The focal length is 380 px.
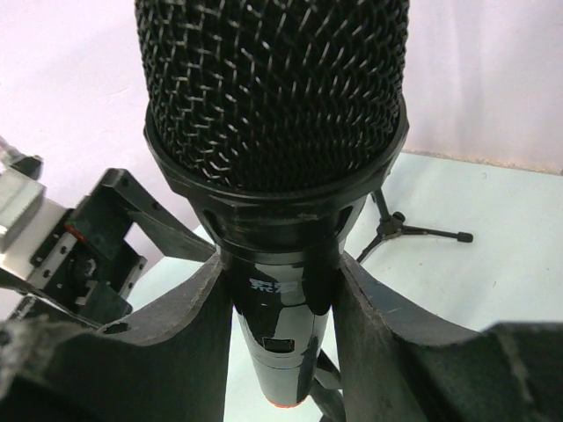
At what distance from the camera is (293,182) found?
84mm

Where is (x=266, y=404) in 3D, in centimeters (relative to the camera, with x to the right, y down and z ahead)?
(-1.9, 26.0, 50.4)

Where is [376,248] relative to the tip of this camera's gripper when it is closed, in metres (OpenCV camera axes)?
(0.157, 0.045, 0.483)

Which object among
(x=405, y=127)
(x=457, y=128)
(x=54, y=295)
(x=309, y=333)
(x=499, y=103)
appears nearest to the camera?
(x=405, y=127)

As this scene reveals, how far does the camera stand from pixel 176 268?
82.1 cm

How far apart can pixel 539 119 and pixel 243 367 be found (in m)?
0.595

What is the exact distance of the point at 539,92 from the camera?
0.557 metres

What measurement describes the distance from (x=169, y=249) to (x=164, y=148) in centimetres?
27.4

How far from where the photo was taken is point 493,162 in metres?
0.686

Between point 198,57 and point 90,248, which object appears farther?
point 90,248

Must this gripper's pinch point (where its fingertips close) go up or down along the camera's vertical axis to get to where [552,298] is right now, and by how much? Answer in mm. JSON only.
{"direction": "down", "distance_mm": 89}

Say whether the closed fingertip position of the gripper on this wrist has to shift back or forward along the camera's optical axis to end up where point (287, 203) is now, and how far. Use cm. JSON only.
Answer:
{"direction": "back", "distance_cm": 6.5}

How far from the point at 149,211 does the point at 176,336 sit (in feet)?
0.865

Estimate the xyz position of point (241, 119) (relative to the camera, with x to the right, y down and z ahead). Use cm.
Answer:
(-0.8, -1.8, 7.5)

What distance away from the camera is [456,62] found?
2.019 feet

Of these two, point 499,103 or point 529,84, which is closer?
point 529,84

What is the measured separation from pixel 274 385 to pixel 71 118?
0.744 m

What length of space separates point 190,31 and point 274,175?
0.032 m

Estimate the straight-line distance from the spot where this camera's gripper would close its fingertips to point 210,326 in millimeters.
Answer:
61

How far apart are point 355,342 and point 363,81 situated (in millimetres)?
61

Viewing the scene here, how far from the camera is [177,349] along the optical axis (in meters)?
0.065

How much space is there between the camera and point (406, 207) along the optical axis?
2.213ft

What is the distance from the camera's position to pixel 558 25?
487 millimetres

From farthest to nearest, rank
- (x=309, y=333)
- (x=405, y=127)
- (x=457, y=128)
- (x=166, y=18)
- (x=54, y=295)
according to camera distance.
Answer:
(x=457, y=128) → (x=54, y=295) → (x=309, y=333) → (x=405, y=127) → (x=166, y=18)

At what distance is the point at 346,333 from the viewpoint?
0.107 meters

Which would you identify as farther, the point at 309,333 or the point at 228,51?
the point at 309,333

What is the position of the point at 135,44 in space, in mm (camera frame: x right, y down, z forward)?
(-302, -344, 780)
